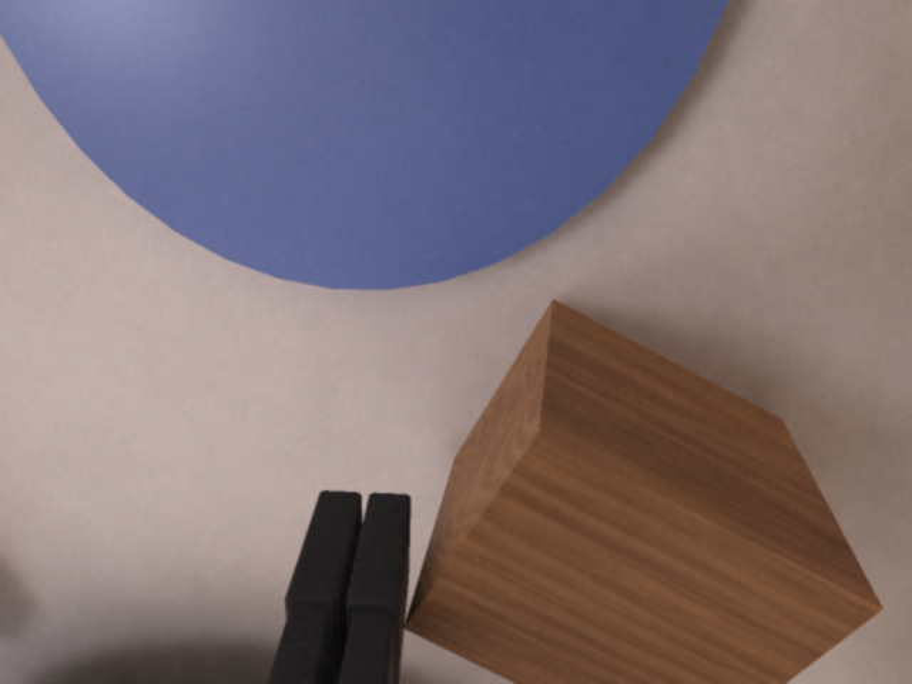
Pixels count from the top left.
Aligning with the block at <631, 529>. Lateral correction? Vertical correction (mm)? Answer in JSON. Use signs: + is left and up. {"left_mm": -30, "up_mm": 20}
Aligning with the point at <317, 349>. Lateral correction? Vertical correction (mm)? Answer in JSON. Count left and up as positive. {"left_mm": 9, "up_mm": 20}
Aligning with the point at <661, 158>. Lateral correction? Vertical correction (mm)? Answer in JSON. Positive means left and up. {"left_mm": -38, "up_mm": 51}
Aligning with the point at <409, 211>. Lateral correction? Vertical correction (mm)? Answer in JSON. Count left and up as positive. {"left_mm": -7, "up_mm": 44}
Estimate the distance between the camera and the block at <631, 529>. [mm] Answer in JSON. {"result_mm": 60}
Tell me the along-axis distance from the gripper's tips to the point at <317, 349>. [mm] Answer in JSON. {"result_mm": 20}
